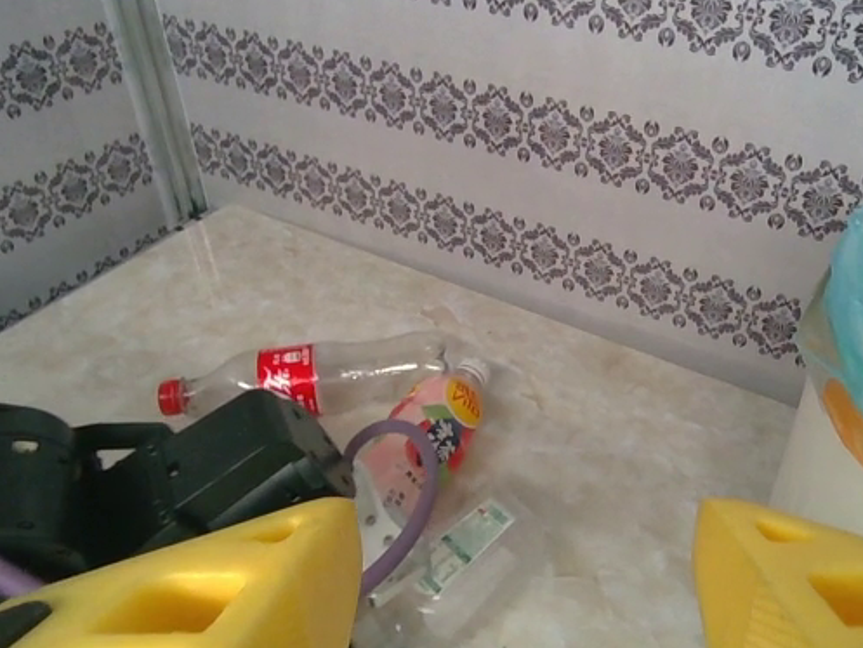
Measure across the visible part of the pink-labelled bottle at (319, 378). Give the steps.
Actual size ≈ 23.8 cm
Opposite edges: (159, 395), (444, 365)
Size in the image = √((444 − 159)² + (395 − 365)²) = 287 px
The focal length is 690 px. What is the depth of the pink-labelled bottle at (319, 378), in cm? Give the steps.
Distance = focal length × actual size / size in the image = 690 × 23.8 / 287 = 57.2 cm
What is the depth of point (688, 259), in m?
0.64
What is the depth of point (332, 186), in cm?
79.6
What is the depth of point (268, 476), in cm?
28.0
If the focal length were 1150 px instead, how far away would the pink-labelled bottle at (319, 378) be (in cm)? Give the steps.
Distance = focal length × actual size / size in the image = 1150 × 23.8 / 287 = 95.4 cm
